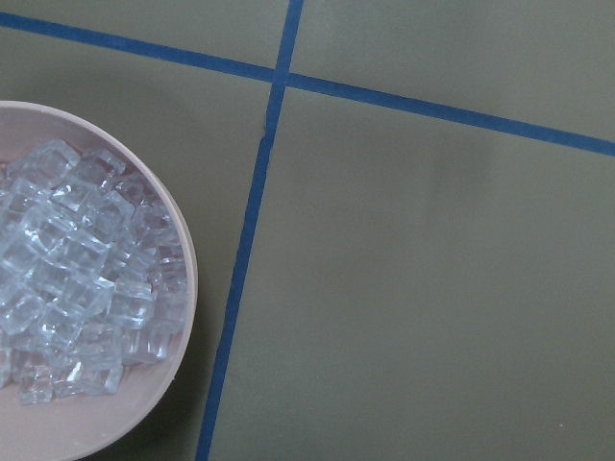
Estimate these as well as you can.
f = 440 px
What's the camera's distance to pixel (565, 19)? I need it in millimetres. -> 323mm
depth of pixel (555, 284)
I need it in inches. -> 13.2in
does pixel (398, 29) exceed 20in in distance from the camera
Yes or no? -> no
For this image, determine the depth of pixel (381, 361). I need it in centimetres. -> 33.9cm
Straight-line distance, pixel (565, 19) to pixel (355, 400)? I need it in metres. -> 0.323m
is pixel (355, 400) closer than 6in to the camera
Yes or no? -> no
